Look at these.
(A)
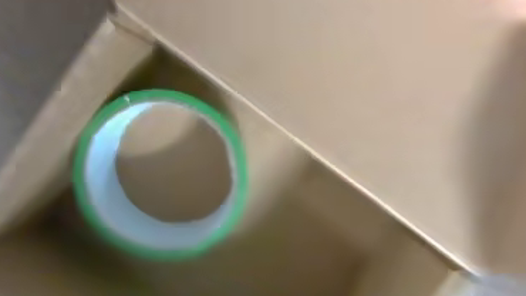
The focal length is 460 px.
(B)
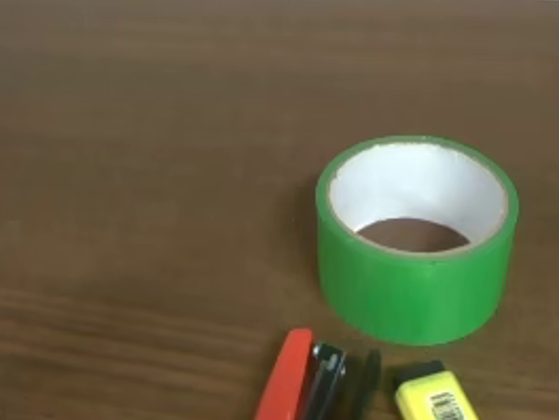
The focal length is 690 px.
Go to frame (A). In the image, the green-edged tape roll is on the left.
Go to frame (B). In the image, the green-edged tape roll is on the right.
